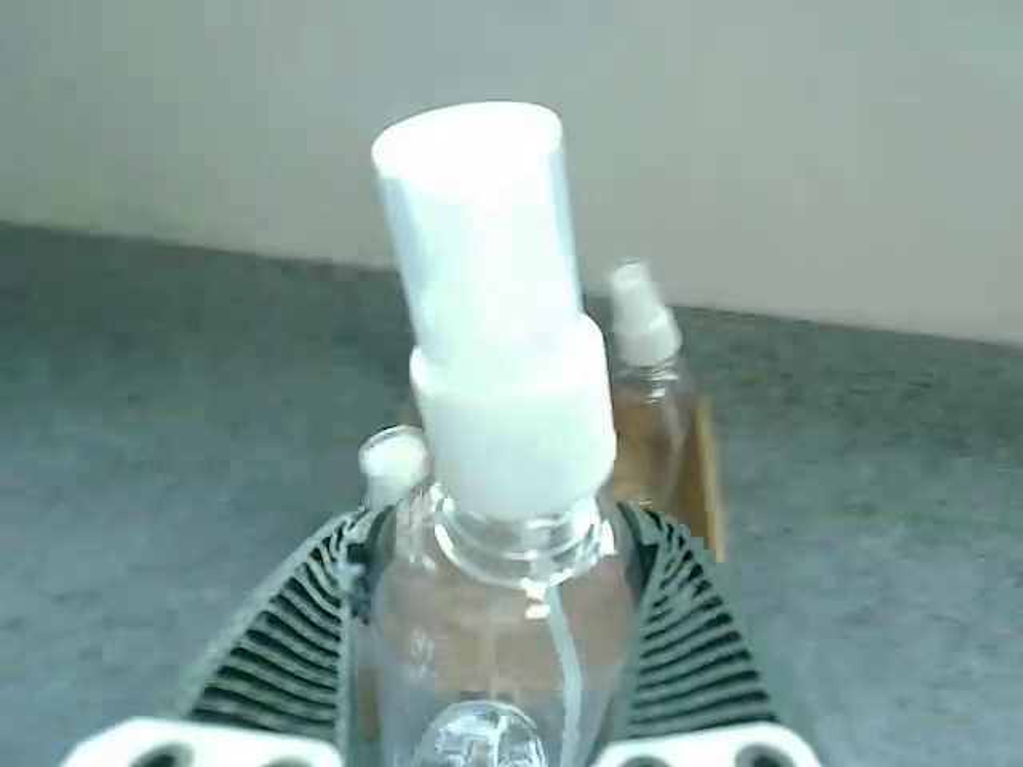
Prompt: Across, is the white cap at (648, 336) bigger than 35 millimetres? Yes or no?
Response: No

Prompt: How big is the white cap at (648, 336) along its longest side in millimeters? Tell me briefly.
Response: close to 44 millimetres

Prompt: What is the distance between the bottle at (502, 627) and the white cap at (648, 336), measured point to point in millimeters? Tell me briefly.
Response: Close to 200 millimetres.

